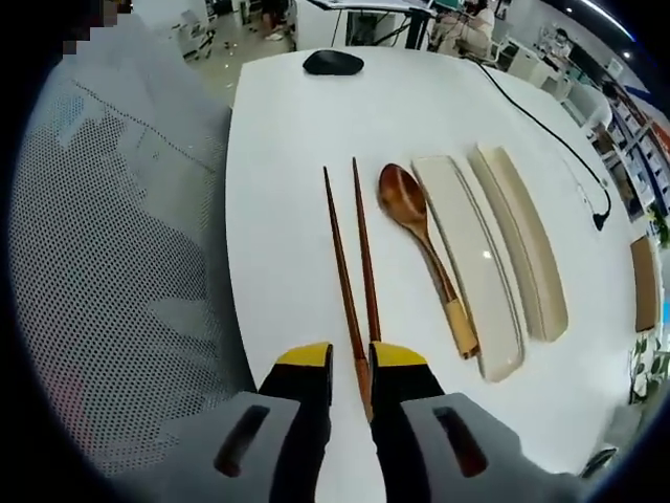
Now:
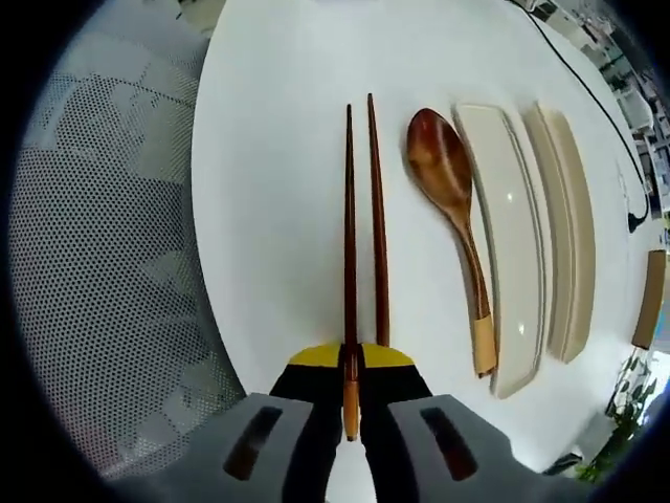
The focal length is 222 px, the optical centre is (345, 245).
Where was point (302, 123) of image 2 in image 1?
[310, 178]
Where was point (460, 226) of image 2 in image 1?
[420, 236]
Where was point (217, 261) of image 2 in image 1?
[247, 268]
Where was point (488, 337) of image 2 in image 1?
[461, 318]
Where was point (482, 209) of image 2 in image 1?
[438, 227]
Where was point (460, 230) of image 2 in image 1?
[420, 238]
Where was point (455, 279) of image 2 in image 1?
[424, 275]
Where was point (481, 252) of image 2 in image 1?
[440, 253]
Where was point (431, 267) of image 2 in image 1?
[404, 267]
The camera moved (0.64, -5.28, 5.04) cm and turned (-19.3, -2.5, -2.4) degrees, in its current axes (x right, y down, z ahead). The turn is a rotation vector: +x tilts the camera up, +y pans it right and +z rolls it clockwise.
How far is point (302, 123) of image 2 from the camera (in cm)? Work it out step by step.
In image 1: (310, 178)
Lens distortion: too large to triangulate
Depth by eye ~ 12.6 cm
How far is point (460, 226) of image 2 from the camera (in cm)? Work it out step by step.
In image 1: (420, 236)
Lens distortion: too large to triangulate
Depth by eye ~ 11.8 cm
